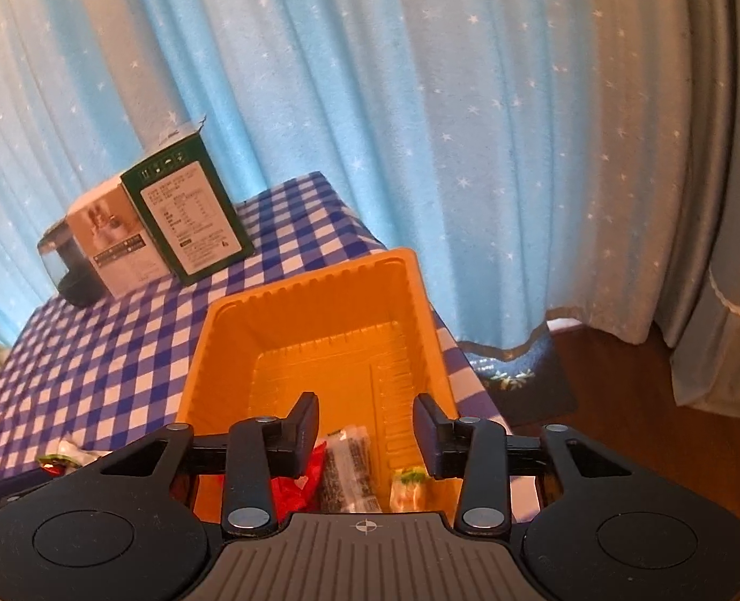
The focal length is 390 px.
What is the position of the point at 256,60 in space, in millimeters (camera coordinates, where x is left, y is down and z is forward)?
(209, -448, 632)

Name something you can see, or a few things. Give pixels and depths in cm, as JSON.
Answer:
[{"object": "small green-and-yellow sweet", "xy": [408, 488], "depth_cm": 24.5}]

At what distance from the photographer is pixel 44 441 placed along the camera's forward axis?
389mm

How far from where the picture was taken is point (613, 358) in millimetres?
1098

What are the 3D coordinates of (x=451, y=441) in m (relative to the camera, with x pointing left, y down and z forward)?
(-0.020, 0.035, 0.095)

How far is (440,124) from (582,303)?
76.2 cm

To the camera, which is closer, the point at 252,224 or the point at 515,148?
the point at 252,224

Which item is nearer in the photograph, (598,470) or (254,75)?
(598,470)

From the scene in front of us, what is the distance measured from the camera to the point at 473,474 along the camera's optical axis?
0.070 m

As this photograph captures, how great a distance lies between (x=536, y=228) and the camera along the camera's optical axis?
3.045 ft

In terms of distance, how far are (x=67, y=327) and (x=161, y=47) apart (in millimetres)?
571

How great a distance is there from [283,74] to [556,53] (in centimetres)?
56.2

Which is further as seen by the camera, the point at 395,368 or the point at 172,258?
the point at 172,258

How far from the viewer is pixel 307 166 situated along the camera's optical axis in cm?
79.3

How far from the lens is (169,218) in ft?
1.644

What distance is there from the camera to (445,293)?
3.455 feet

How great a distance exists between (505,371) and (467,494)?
1.203 metres

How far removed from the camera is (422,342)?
11.12 inches
